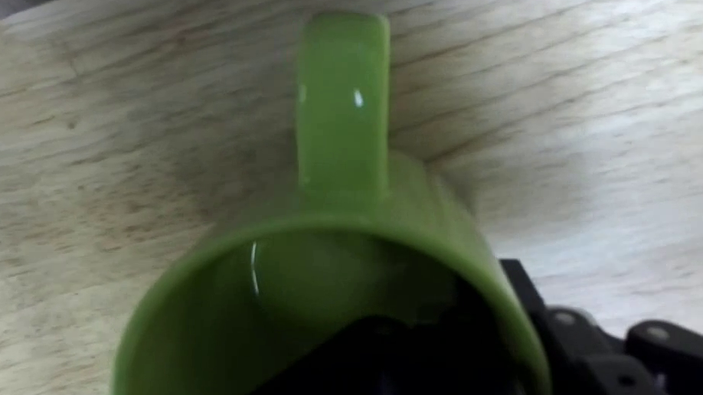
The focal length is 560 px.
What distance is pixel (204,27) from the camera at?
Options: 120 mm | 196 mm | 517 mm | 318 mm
196 mm
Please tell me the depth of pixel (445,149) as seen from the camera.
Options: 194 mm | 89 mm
194 mm
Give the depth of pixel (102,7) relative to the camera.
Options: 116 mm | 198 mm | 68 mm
198 mm
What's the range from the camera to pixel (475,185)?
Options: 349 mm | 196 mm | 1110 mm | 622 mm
196 mm
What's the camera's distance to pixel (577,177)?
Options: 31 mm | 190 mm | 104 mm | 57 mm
190 mm
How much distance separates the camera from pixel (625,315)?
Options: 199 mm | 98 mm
199 mm
